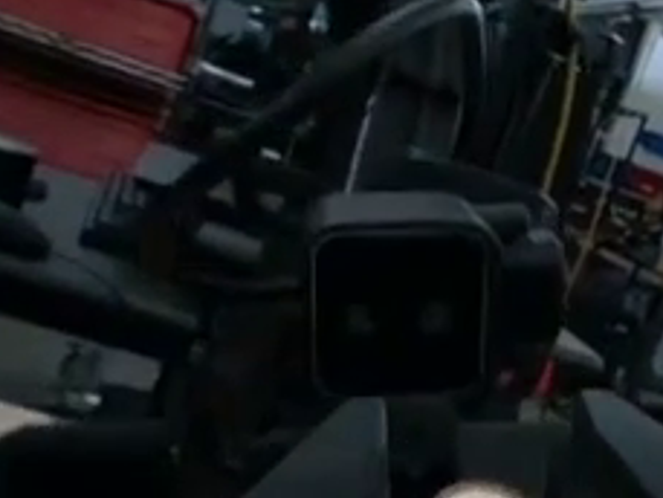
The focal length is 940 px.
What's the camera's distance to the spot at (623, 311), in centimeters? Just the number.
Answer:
505.3
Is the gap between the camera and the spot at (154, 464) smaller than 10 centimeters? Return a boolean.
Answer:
false
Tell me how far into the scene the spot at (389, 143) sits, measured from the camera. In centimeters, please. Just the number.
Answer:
39.8
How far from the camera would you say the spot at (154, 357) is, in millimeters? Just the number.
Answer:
926
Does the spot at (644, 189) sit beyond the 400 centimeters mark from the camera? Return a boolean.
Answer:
true
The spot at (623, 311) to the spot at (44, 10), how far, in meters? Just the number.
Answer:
3.647
